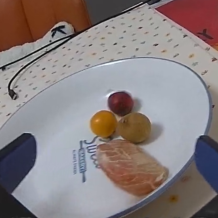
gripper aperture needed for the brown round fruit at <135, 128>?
Best guess: 2.8 cm.

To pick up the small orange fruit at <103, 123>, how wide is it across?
I'd say 2.4 cm.

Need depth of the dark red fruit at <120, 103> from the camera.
Its depth is about 29.0 cm.

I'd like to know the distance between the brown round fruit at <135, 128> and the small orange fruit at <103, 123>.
Roughly 3.5 cm.

